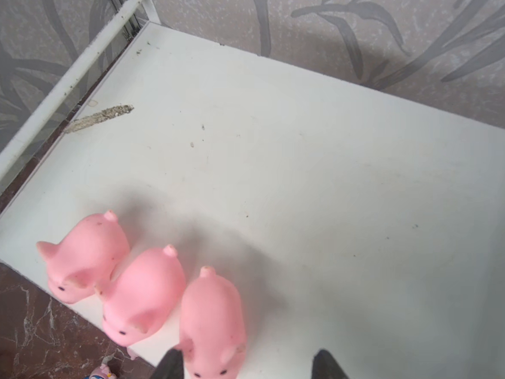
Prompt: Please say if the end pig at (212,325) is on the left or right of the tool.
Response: Left.

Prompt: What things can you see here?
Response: Three pink toy pigs, a white shelf, a white rail, patterned wallpaper, gripper tips

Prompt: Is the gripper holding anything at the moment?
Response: No, its fingers are open with nothing held between them.

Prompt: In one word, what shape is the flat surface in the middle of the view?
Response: Rectangular

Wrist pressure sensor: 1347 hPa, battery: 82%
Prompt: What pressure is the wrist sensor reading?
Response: 1347 hPa

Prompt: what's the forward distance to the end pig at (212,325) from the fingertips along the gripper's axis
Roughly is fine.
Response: 3 centimeters more.

